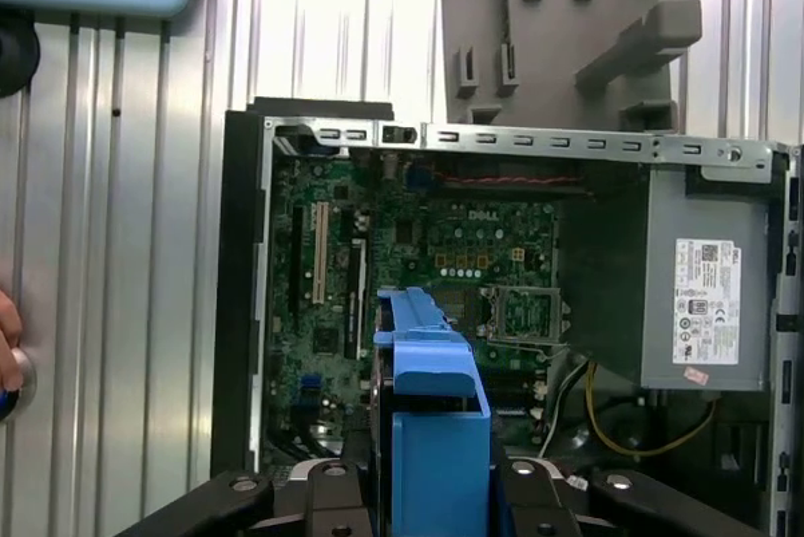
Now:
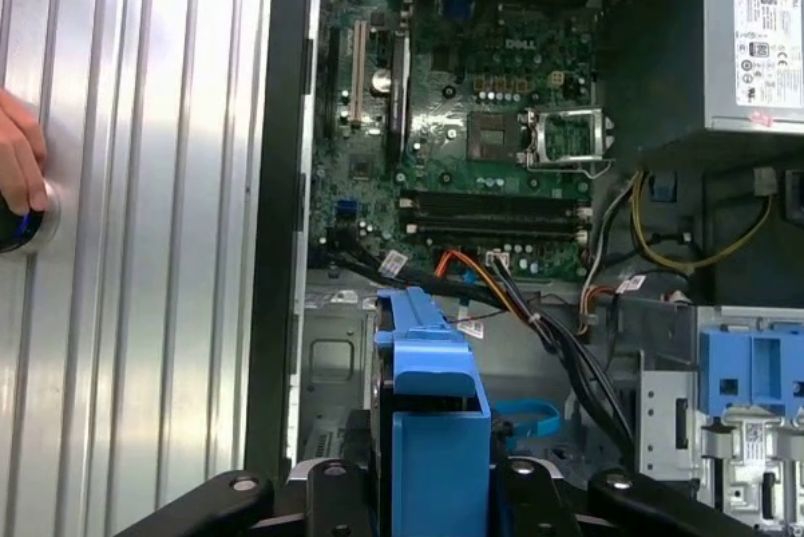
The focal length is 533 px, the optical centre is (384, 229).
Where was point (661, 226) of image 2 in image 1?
[617, 391]
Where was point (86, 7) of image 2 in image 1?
[54, 174]
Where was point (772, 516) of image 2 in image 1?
out of view
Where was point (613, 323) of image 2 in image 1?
hidden
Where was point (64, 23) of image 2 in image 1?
[33, 191]
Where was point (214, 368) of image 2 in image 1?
hidden
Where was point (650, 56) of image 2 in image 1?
[602, 270]
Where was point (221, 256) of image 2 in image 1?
[192, 419]
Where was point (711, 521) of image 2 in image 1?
on the gripper
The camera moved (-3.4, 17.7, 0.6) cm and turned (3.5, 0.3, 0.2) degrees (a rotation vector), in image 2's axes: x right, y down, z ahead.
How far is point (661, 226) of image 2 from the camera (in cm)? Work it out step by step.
Match in image 1: (617, 391)
Lens distortion: small
Without the rotation = (617, 391) rotated by (-3.5, -0.3, -0.2) degrees = (619, 426)
Parallax in y = 426 − 226 = 200 px
Pixels from centre = 426 − 229 = 197 px
Depth = (focal length × move down − pixels from centre × move ahead) / parallax = (533 × 17.7 − 197 × 0.6) / 200 = (9434.1 − 118.2) / 200 = 9315.9 / 200 = 46.6 cm
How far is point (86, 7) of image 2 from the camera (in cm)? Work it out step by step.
Match in image 1: (54, 174)
Lens distortion: small
Without the rotation = (54, 174) rotated by (-3.5, -0.3, -0.2) degrees = (51, 208)
Parallax in y = 208 − 7 = 201 px
Pixels from centre = 208 − 229 = -21 px
Depth = (focal length × move down − pixels from centre × move ahead) / parallax = (533 × 17.7 − (-21) × 0.6) / 201 = (9434.1 − (-12.6)) / 201 = 9446.7 / 201 = 47.0 cm
